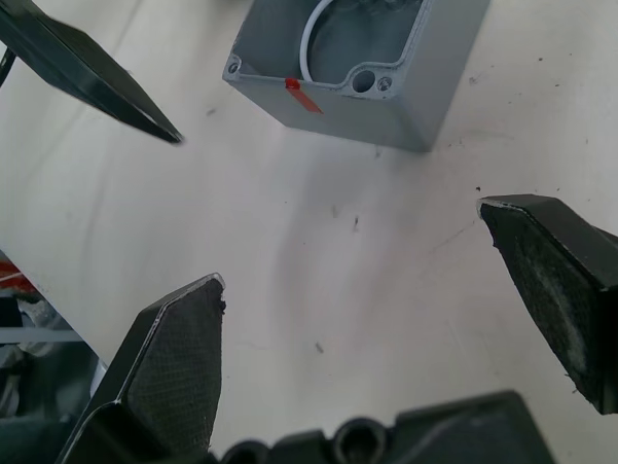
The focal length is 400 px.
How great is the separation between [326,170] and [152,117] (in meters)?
0.072

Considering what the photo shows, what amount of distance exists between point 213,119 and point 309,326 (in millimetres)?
117

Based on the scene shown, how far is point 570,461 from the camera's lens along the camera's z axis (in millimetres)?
102

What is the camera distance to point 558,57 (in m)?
0.143

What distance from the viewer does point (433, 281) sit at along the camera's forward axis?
0.140 metres

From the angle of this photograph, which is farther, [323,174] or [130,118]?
[323,174]

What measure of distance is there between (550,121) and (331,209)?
3.36 inches

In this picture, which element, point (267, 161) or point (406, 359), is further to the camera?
point (267, 161)

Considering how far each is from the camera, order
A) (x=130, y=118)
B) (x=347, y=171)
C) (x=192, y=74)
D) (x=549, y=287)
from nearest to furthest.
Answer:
(x=549, y=287) < (x=130, y=118) < (x=347, y=171) < (x=192, y=74)

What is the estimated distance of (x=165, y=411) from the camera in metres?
0.071

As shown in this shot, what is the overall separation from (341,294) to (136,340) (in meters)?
0.090

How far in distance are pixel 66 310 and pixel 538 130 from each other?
231 millimetres

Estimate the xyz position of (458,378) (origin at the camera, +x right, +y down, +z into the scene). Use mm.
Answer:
(48, 47, 127)

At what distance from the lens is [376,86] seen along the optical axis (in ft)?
0.396

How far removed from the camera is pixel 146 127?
12.9 centimetres

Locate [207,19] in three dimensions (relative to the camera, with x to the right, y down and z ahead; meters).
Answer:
(-0.059, -0.123, 0.232)

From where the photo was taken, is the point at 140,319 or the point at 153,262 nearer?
the point at 140,319

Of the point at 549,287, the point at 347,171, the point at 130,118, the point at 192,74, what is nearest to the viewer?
the point at 549,287

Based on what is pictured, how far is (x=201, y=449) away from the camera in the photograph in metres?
0.078

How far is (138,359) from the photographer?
0.227 feet

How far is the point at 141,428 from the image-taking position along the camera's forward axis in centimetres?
6.5

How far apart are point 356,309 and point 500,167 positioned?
0.072 meters

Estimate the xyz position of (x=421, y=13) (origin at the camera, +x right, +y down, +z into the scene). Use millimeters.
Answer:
(33, -65, 119)
